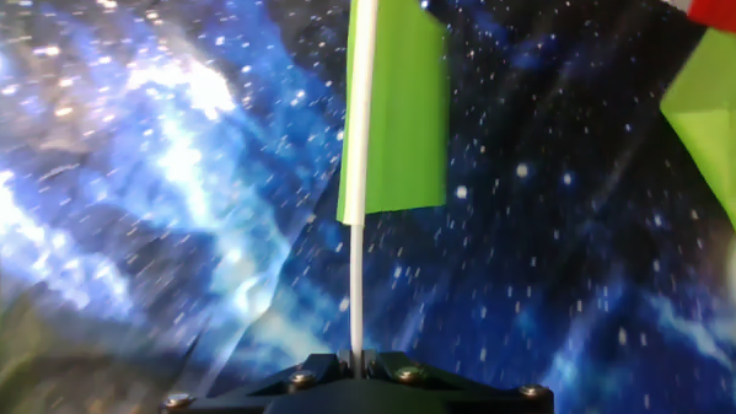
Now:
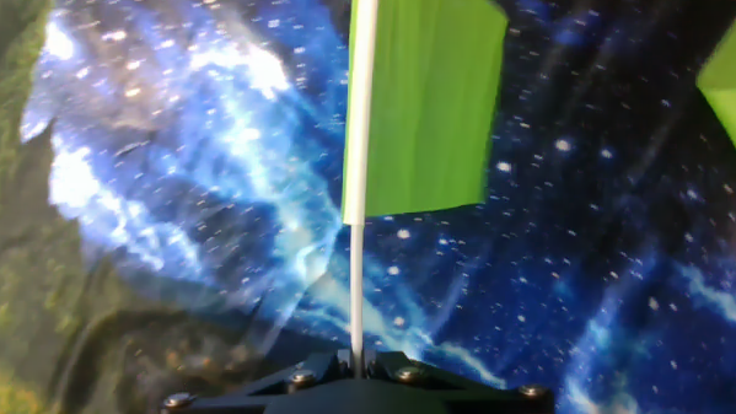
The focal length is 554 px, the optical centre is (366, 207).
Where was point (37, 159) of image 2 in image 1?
out of view
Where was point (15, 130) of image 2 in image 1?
out of view
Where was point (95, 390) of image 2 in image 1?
out of view
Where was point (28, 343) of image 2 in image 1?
out of view
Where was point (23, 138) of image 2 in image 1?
out of view
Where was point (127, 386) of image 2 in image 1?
out of view
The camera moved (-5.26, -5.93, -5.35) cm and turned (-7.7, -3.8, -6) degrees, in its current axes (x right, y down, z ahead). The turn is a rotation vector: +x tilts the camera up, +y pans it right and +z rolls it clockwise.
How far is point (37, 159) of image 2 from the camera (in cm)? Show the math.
Match in image 1: out of view, so can't triangulate
Depth by eye: about 60.1 cm
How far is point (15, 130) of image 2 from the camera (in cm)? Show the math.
Match in image 1: out of view, so can't triangulate
Depth by eye: about 59.9 cm
